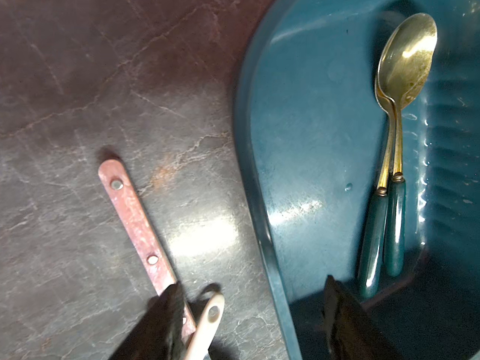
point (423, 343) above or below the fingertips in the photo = below
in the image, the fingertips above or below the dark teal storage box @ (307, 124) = below
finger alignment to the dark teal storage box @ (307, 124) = 33 mm right; 30 mm up
